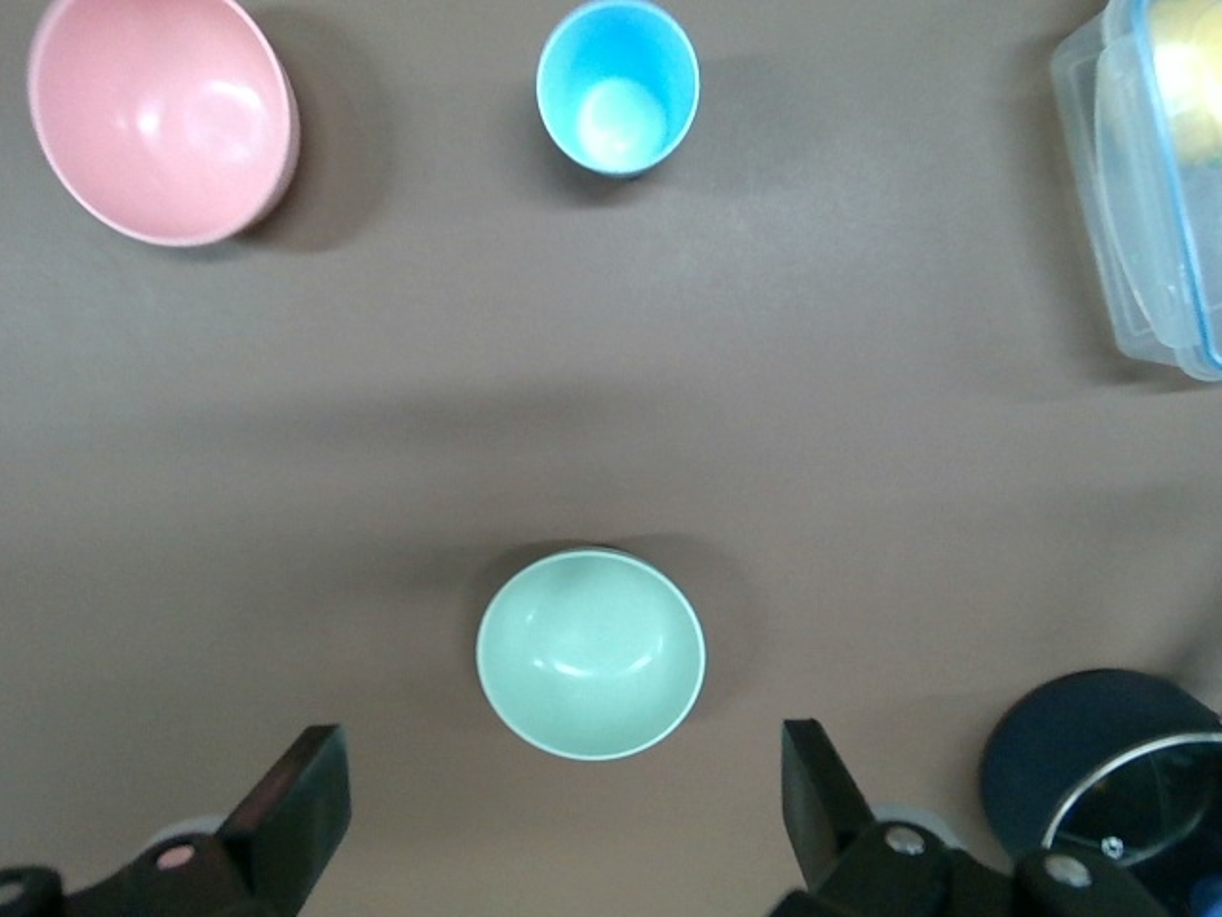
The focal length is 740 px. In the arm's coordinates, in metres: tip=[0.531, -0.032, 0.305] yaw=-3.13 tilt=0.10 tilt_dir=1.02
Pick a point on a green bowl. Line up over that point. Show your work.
Green bowl: pixel (592, 640)
Where the gripper would land: (619, 459)
Offset right in the image ≈ -0.018 m
Offset up in the image ≈ -0.121 m
Image right, in the arm's axes = (cos(yaw), sin(yaw)) = (cos(-3.13), sin(-3.13)) = (-1.000, -0.012)
Image up, in the arm's axes = (-sin(yaw), cos(yaw)) = (0.012, -1.000)
Move = offset right * image right + offset up * image up = -0.018 * (-1.000, -0.012) + (-0.121) * (0.012, -1.000) = (0.017, 0.121) m
New position = tip + move = (0.531, -0.032) + (0.017, 0.121) = (0.548, 0.089) m
Distance to move = sqrt(0.017^2 + 0.121^2) = 0.122 m
Lined up to begin with (within 0.02 m)? 0.122 >= 0.02, so no
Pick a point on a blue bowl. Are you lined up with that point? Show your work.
Blue bowl: pixel (617, 86)
Where the gripper would land: (619, 459)
Offset right in the image ≈ 0.000 m
Offset up in the image ≈ 0.215 m
Image right, in the arm's axes = (cos(yaw), sin(yaw)) = (cos(-3.13), sin(-3.13)) = (-1.000, -0.012)
Image up, in the arm's axes = (-sin(yaw), cos(yaw)) = (0.012, -1.000)
Move = offset right * image right + offset up * image up = 0.000 * (-1.000, -0.012) + 0.215 * (0.012, -1.000) = (0.003, -0.215) m
New position = tip + move = (0.531, -0.032) + (0.003, -0.215) = (0.534, -0.247) m
Distance to move = sqrt(0.003^2 + (-0.215)^2) = 0.215 m
Lined up (within 0.02 m)? 0.215 >= 0.02, so no
